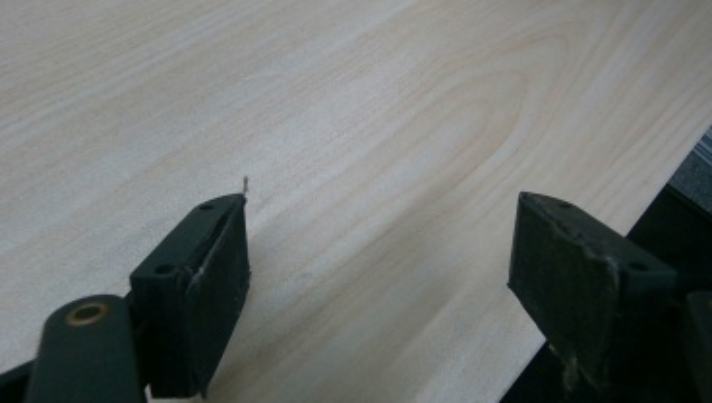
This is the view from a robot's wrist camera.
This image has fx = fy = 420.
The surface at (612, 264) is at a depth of 6.5 centimeters.
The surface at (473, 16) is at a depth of 16.1 centimeters.
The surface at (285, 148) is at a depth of 12.5 centimeters.
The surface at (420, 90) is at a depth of 14.3 centimeters.
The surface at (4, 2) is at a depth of 12.4 centimeters.
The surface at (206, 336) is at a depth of 6.9 centimeters.
